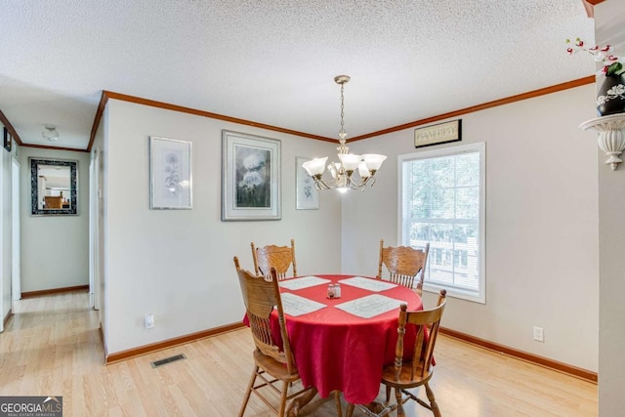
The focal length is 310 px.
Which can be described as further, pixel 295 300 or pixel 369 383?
pixel 295 300

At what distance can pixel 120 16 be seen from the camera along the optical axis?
1.67 m

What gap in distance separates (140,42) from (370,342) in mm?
2235

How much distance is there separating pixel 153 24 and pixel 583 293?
360cm

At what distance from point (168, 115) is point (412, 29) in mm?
2412

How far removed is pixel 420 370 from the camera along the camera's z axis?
1.69 meters

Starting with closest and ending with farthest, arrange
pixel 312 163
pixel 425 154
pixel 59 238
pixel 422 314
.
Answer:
1. pixel 422 314
2. pixel 312 163
3. pixel 425 154
4. pixel 59 238

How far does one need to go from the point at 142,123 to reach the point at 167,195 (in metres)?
0.72

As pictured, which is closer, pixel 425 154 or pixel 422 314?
pixel 422 314

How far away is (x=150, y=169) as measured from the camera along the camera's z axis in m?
3.00

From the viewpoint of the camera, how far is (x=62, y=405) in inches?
84.3

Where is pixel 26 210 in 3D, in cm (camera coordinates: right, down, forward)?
(-444, 3, 485)

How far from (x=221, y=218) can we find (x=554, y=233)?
3.19 meters

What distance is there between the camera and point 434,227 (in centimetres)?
360

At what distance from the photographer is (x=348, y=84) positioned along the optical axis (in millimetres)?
2605

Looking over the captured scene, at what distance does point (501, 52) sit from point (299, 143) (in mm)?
2582

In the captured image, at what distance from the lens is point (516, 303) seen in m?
2.88

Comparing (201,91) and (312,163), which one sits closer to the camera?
(312,163)

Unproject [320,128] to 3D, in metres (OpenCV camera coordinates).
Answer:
(0.11, -1.03, 4.01)

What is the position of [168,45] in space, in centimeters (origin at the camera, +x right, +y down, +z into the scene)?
(-91, -104, 198)

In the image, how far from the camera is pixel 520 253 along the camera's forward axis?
2.86m

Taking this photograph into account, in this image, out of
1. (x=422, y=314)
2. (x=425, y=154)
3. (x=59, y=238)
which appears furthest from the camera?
(x=59, y=238)

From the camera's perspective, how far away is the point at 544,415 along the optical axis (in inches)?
80.6
